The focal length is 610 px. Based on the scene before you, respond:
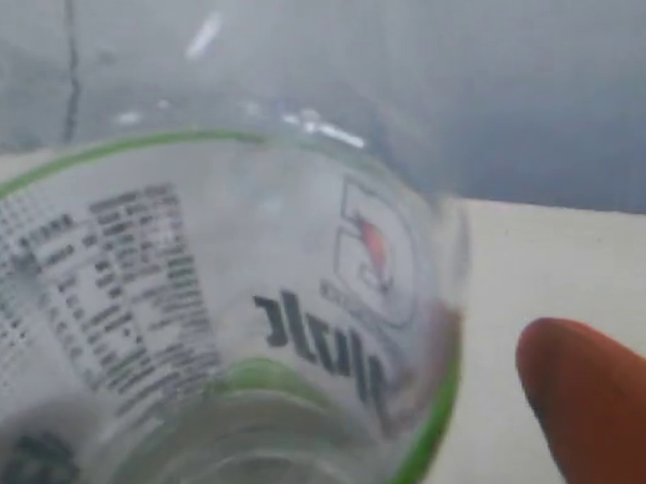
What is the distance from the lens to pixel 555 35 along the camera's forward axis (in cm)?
27.1

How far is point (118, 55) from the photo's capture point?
0.34 m

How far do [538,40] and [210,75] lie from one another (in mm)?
166

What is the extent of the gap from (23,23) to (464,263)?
0.29 metres

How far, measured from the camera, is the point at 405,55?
29.5cm

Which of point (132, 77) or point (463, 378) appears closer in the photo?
point (463, 378)

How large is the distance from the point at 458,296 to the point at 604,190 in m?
0.13

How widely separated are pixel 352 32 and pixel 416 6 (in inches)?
1.30

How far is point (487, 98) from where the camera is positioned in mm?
296

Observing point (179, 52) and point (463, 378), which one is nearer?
point (463, 378)

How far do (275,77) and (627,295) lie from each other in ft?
0.64

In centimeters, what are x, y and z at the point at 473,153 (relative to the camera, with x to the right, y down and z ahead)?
(7.5, -4.4, 30.9)

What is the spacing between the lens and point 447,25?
0.919ft

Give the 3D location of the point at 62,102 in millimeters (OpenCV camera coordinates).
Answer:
(-157, -84, 363)

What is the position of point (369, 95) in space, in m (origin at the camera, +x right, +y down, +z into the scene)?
(0.023, -0.075, 0.310)

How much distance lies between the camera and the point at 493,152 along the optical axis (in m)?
0.31

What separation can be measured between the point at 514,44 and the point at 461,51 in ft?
0.08

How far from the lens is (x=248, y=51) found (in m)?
0.32

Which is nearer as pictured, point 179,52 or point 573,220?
point 573,220

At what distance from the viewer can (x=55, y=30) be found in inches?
13.43

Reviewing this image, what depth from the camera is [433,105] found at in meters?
0.30
